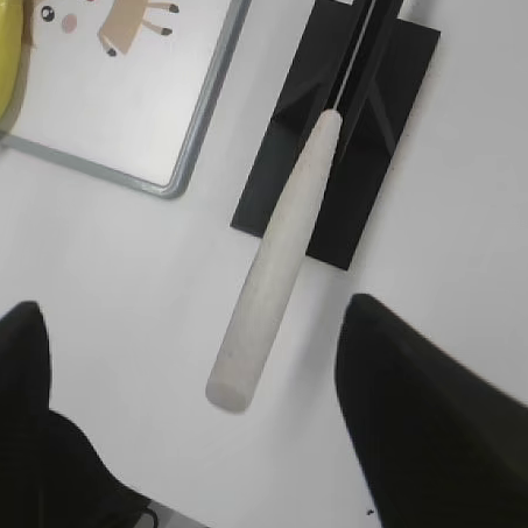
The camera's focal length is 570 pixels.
**Relative to the gripper, how far over to the left or right is the black stand at (396,50) (centimetres)?**
right 12.6 centimetres

**Would moving the gripper 50 centimetres in its pointing direction leave it still before the black stand at (396,50)?**
nope

